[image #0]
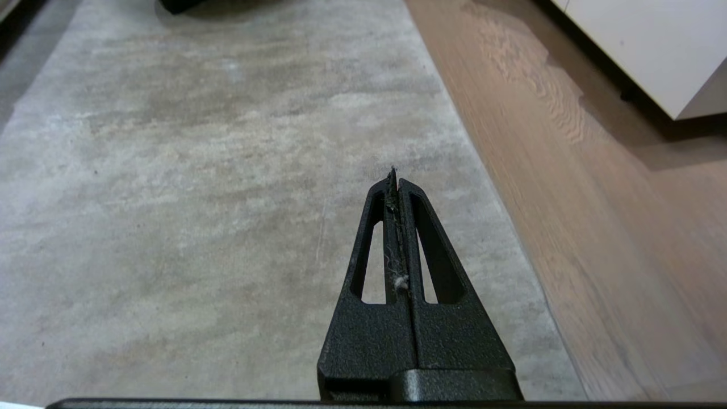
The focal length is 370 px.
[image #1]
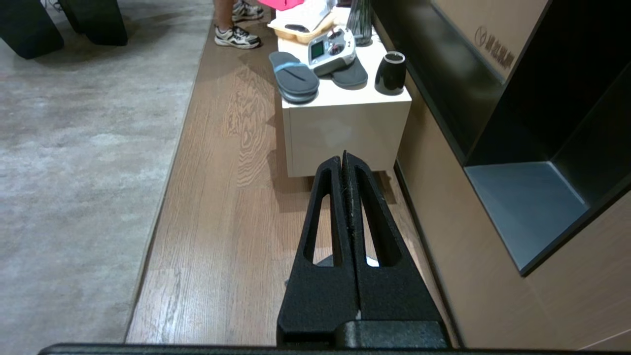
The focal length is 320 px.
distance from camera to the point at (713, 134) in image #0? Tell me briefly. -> About 1020mm from the camera.
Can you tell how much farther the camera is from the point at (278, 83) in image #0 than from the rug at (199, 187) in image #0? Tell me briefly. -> About 256mm.
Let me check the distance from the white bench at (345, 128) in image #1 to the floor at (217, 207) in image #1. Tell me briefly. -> About 540mm, straight-line.
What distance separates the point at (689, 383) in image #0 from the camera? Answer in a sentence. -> The camera is 657mm from the point at (689, 383) in image #0.
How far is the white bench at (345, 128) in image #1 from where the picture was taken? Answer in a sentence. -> It's roughly 980mm from the lens.
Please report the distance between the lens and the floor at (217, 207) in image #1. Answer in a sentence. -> I'd estimate 1141mm.
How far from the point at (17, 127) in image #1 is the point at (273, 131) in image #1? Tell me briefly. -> Straight line: 1137mm.
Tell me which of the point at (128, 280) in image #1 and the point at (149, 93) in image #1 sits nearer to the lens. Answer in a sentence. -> The point at (128, 280) in image #1 is closer.
